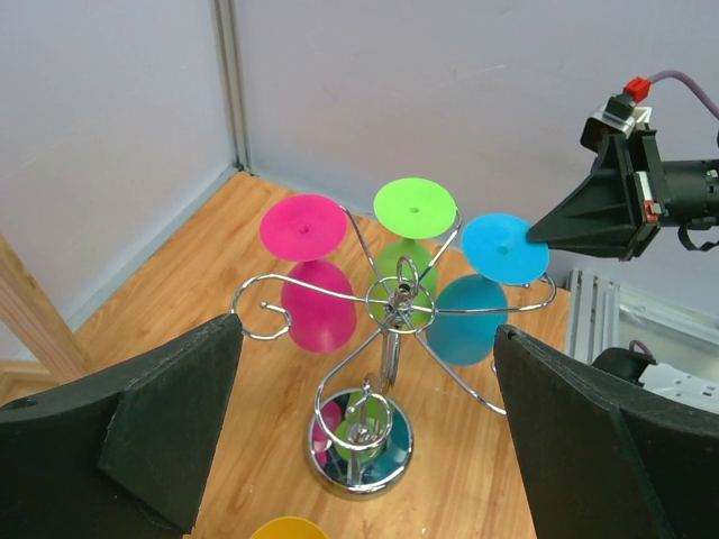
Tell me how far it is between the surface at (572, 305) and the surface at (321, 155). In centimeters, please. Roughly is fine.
Approx. 56 centimeters.

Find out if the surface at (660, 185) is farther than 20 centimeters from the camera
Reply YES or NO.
YES.

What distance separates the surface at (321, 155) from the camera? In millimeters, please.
Approx. 885 millimeters.

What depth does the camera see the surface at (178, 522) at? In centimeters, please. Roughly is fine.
Approx. 10 centimeters.

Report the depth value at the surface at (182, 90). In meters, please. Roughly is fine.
Approx. 0.74 meters.

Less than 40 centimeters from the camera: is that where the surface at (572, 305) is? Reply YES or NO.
NO.

